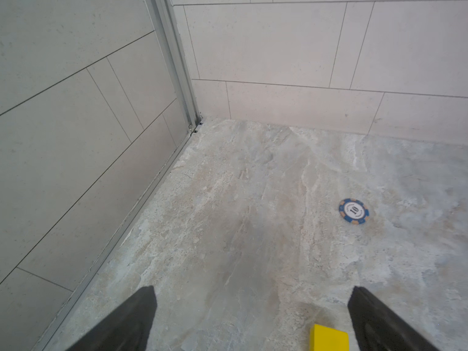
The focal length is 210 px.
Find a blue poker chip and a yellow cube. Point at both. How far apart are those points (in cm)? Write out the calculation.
Blue poker chip: at (354, 211), depth ≈ 30.1 cm
Yellow cube: at (328, 338), depth ≈ 18.8 cm
Offset in the image plane ≈ 12.1 cm
Depth offset = 30.1 - 18.8 = 11.3 cm
Total distance = sqrt(offset in the image plane^2 + depth offset^2) = sqrt(12.1^2 + 11.3^2) = 16.6 cm
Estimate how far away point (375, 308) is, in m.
0.076
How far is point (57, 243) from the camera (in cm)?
27.2
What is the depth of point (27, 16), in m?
0.216
